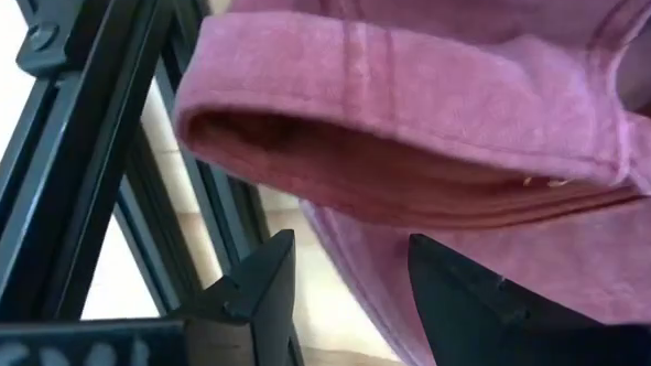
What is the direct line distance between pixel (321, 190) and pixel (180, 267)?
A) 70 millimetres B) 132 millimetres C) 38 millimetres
B
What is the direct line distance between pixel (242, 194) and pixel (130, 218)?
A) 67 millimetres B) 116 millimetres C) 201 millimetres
A
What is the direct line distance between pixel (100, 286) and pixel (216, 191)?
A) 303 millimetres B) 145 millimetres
B
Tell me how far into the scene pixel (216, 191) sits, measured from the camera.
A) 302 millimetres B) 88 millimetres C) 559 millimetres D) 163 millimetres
D
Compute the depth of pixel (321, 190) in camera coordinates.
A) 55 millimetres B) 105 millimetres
B
